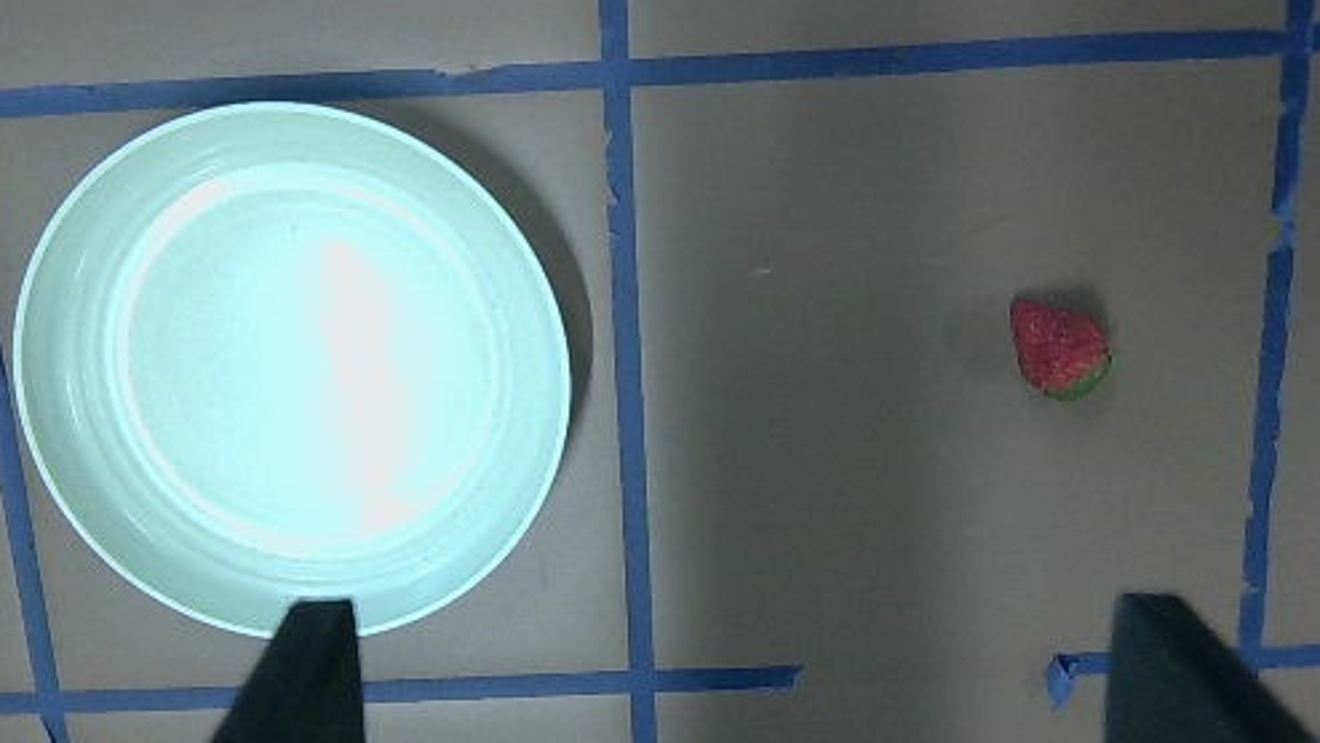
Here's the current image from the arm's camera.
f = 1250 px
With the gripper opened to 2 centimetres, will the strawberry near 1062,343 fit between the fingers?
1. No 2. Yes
1
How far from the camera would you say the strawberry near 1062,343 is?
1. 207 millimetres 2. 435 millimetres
2
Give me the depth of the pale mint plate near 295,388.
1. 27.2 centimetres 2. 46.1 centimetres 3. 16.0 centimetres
2
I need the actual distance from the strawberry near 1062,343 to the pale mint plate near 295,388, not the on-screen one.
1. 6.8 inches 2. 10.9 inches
2
